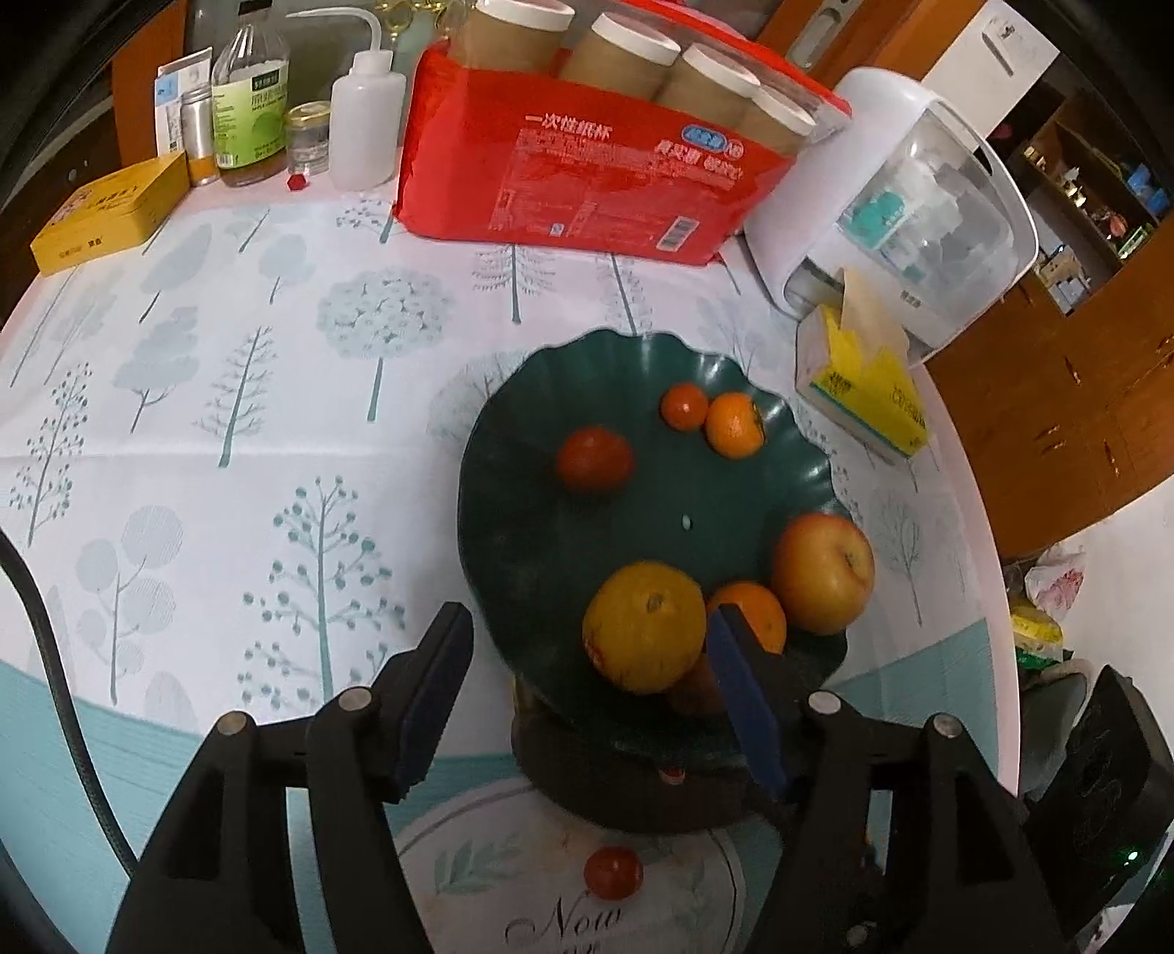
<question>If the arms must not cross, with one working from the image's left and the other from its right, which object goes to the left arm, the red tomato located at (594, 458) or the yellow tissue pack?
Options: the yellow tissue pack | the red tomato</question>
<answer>the red tomato</answer>
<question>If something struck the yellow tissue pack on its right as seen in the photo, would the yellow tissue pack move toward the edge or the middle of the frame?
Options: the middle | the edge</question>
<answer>the middle</answer>
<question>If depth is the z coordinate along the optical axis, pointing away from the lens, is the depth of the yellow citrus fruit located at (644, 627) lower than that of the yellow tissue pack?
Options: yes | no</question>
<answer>yes</answer>
